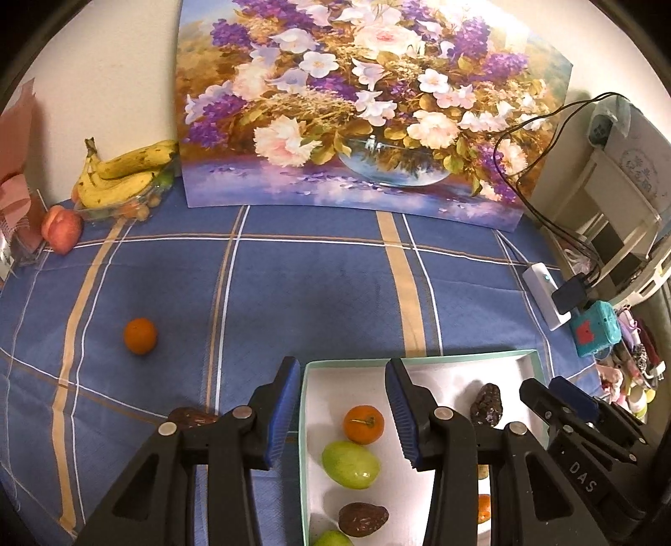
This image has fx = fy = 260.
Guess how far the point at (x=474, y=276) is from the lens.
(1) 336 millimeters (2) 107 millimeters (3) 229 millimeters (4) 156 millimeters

1

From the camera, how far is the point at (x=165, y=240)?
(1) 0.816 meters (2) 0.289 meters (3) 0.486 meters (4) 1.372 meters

2

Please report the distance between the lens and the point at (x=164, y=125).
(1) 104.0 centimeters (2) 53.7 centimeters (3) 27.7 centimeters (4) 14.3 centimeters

3

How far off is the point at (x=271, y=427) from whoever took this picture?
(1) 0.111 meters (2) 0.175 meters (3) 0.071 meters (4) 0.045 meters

3

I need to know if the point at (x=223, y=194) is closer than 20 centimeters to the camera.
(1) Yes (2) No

2

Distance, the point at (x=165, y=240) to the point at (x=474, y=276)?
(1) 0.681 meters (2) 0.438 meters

2

